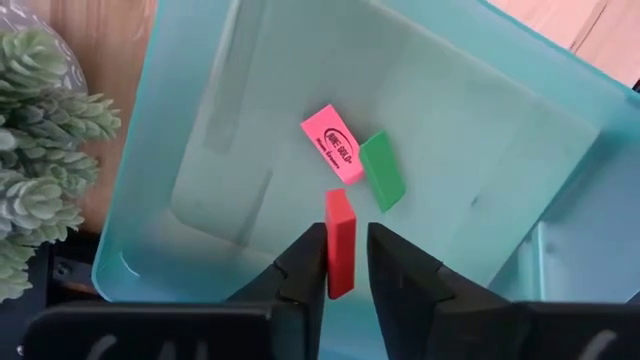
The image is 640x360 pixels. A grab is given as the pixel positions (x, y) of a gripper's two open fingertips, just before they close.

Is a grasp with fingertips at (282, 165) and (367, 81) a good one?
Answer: Yes

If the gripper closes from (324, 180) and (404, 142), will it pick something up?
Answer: Yes

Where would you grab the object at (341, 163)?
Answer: [[318, 182], [408, 131]]

